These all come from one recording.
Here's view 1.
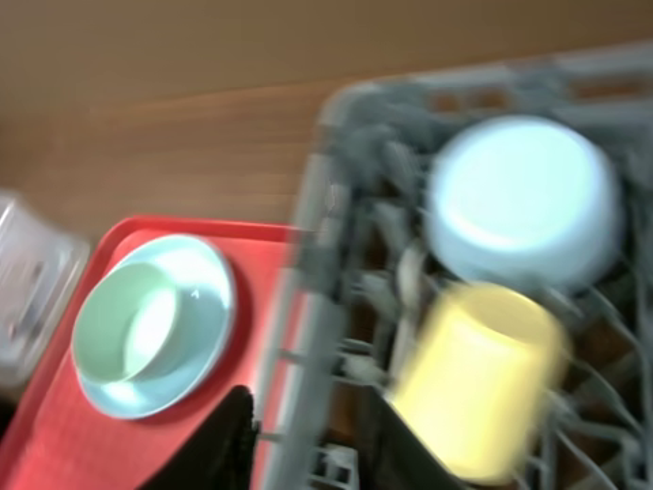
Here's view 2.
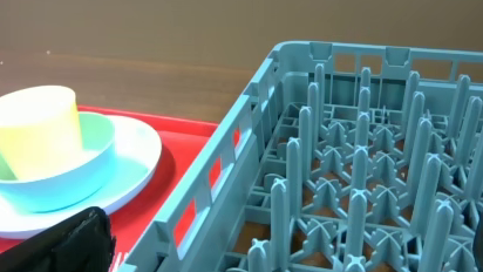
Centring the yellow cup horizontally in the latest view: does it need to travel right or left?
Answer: Right.
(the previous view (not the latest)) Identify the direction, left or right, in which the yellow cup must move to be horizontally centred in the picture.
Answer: Left.
